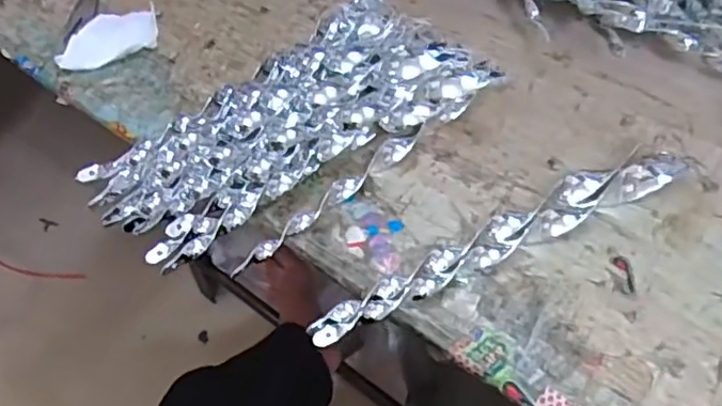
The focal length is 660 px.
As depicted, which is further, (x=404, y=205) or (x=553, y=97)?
(x=553, y=97)

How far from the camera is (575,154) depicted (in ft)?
1.673

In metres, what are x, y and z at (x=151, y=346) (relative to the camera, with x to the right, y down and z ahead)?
(-0.388, 0.266, 1.212)

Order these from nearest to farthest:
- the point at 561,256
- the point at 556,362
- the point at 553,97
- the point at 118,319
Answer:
the point at 556,362 → the point at 561,256 → the point at 553,97 → the point at 118,319

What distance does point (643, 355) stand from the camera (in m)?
0.392

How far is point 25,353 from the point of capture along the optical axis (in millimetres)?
1240

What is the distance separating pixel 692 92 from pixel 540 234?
22.6 cm

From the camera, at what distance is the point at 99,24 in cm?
63.1

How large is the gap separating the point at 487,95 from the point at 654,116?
0.445 feet

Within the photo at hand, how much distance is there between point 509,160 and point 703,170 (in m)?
0.142

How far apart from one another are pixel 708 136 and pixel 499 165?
0.170 metres

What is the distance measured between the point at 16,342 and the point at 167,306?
301mm

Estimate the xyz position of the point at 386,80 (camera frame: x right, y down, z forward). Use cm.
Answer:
(2.0, -9.6, 51.3)

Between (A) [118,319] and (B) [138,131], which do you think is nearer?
(B) [138,131]

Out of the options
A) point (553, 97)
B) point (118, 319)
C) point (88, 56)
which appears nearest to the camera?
point (553, 97)

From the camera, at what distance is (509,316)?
41.3 centimetres

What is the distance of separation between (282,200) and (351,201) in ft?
0.168

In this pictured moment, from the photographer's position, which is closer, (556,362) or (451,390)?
(556,362)

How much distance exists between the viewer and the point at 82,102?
22.94 inches

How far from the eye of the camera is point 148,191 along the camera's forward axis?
472 millimetres

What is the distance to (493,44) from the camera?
24.02 inches

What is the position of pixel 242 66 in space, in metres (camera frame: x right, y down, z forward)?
(-0.108, -0.124, 0.598)

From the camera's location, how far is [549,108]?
547mm
